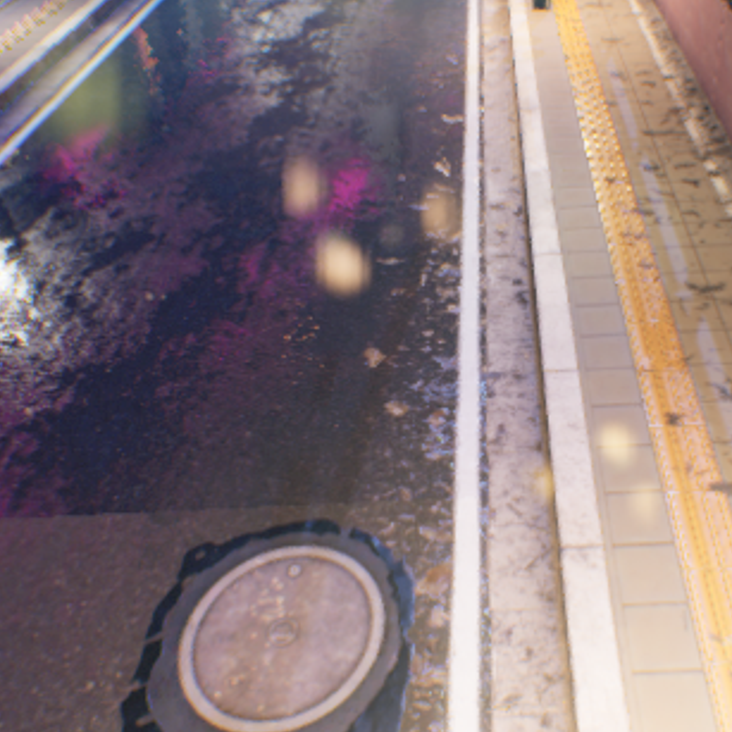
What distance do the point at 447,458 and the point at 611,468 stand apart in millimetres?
1054

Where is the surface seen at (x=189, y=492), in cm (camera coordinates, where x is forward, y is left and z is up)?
(497, 103, -78)

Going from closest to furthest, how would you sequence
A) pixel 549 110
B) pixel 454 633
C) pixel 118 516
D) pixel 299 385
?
1. pixel 454 633
2. pixel 118 516
3. pixel 299 385
4. pixel 549 110

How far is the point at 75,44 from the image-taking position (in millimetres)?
11808

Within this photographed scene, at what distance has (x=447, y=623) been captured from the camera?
395cm

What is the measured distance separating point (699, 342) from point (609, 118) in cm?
360

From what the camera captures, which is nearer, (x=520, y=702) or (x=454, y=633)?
(x=520, y=702)

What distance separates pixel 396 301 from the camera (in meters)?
6.11

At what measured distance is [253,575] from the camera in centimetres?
441

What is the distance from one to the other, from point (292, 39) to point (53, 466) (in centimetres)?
787

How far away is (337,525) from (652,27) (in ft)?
26.3

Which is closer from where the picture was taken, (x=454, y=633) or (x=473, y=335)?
(x=454, y=633)

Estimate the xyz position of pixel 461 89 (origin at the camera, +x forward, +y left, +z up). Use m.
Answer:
(9.08, -1.20, 3.32)

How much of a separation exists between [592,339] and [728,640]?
2.27m

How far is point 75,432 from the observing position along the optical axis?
557cm

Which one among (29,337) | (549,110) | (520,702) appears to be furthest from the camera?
(549,110)

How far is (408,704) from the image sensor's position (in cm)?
368

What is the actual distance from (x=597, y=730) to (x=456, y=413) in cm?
230

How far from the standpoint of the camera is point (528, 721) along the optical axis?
11.4ft

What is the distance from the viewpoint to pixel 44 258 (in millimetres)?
7403

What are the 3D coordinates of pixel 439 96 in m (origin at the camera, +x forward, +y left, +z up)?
(9.01, -0.93, 3.19)

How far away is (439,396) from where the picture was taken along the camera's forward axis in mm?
5214

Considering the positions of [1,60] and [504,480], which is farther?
[1,60]
